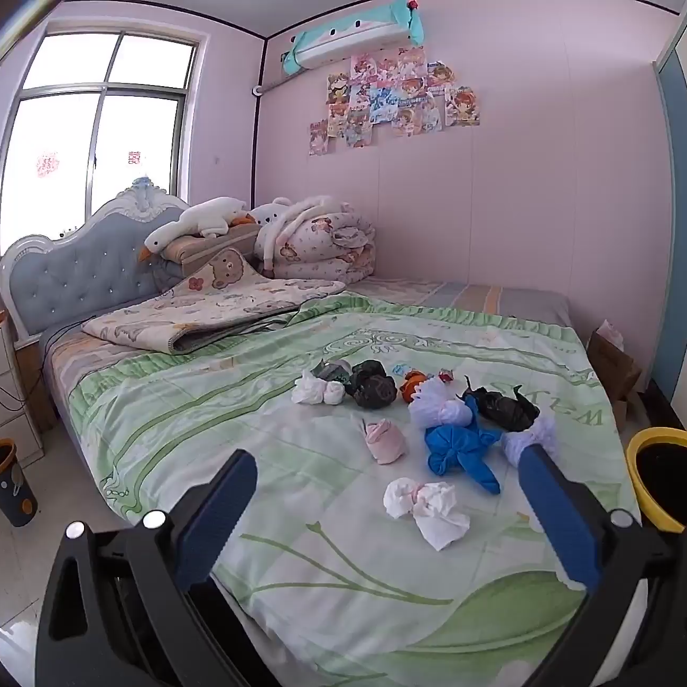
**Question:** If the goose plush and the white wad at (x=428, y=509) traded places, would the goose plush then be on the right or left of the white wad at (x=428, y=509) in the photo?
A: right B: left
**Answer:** A

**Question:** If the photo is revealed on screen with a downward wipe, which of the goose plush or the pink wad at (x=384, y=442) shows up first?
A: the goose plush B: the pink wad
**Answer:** A

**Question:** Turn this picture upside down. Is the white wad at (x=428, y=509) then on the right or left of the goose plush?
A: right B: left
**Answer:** B

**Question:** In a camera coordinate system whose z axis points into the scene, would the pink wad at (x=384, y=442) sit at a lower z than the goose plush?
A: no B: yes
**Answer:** B

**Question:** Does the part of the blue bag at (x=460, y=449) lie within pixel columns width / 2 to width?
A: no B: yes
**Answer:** B

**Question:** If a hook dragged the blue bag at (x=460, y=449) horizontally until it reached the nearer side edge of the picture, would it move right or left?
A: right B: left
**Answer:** A

